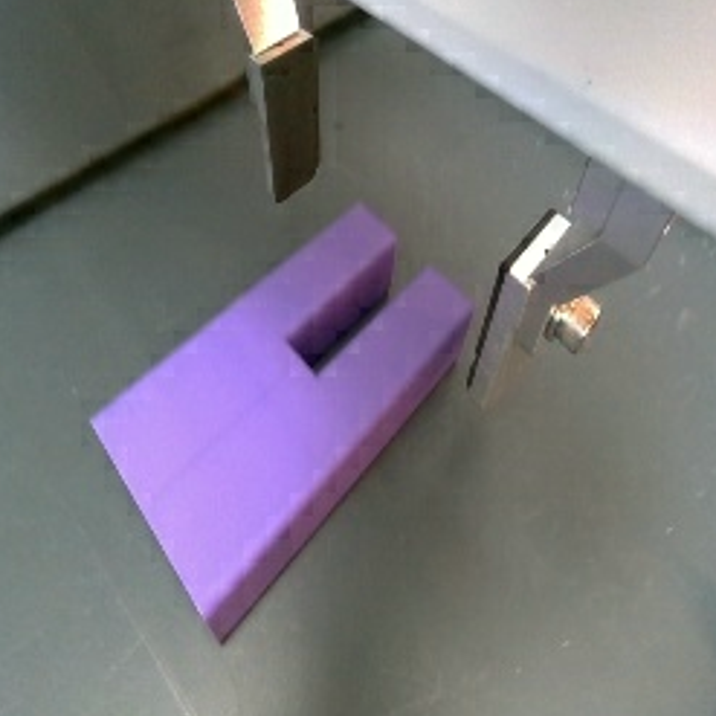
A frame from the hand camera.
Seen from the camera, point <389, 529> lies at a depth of 130 millimeters.
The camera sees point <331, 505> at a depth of 126 millimeters.
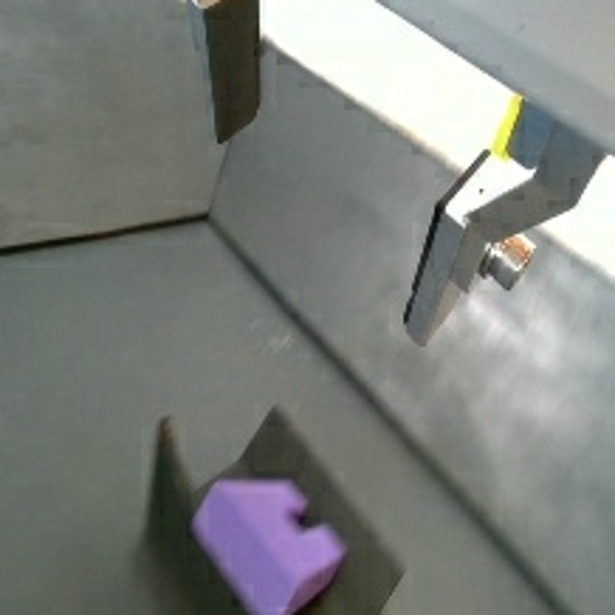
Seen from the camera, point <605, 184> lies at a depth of 476 millimeters.
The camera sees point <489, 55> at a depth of 68 millimeters.
